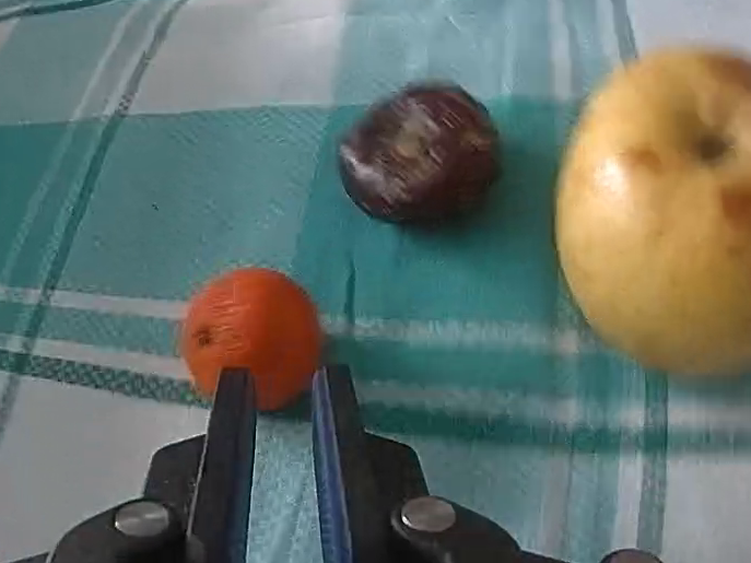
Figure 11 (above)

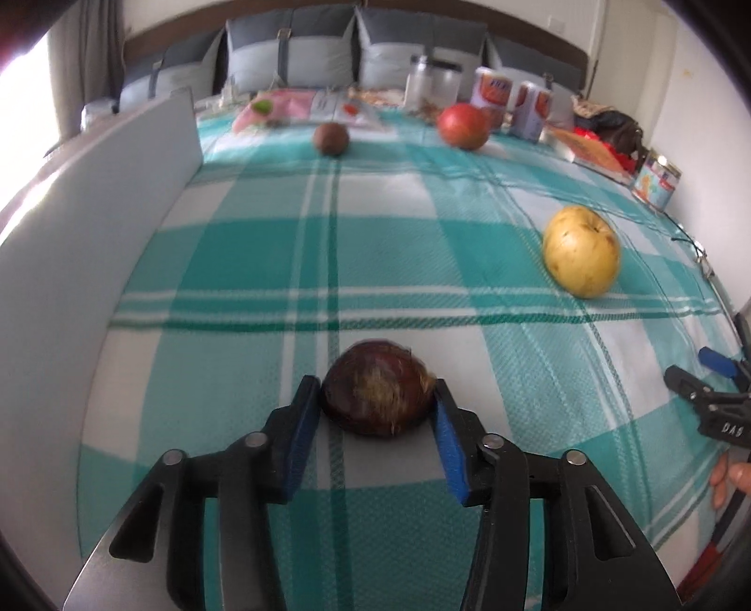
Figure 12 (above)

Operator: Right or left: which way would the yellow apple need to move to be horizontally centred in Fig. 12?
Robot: left
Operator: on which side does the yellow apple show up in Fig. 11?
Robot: right
